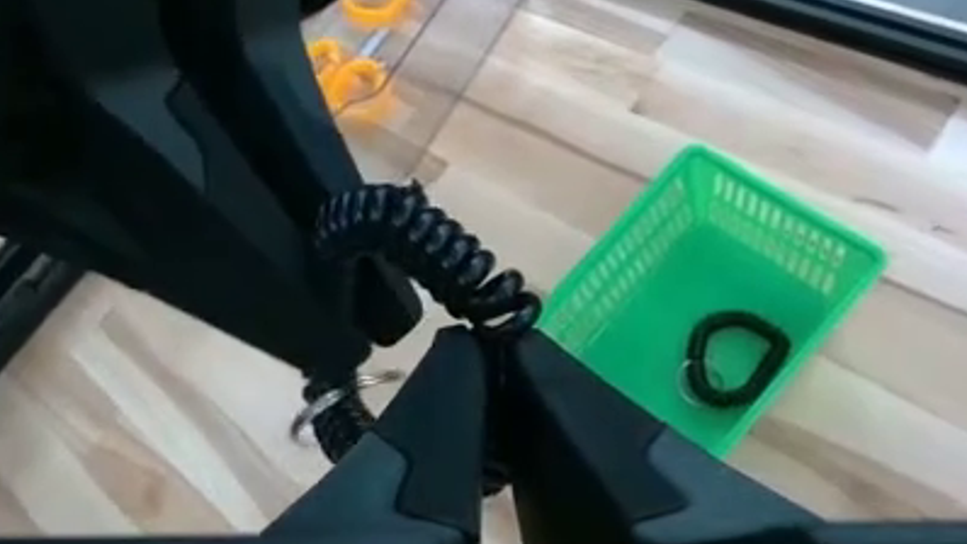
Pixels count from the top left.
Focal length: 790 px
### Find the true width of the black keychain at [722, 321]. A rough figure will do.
5 centimeters.

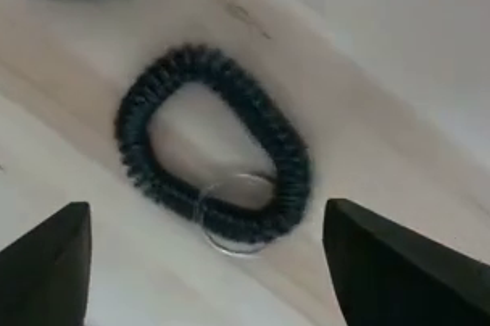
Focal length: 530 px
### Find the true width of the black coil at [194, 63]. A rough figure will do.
6 centimeters.

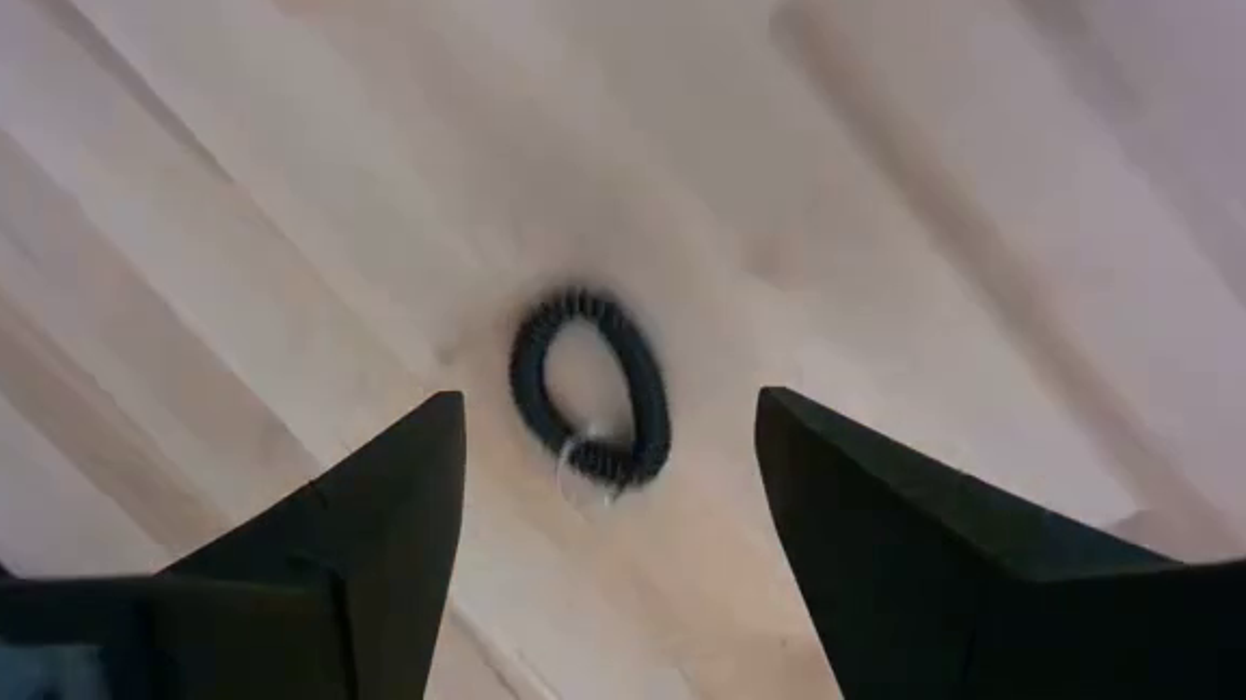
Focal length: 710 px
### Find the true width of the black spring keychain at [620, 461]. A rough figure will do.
4 centimeters.

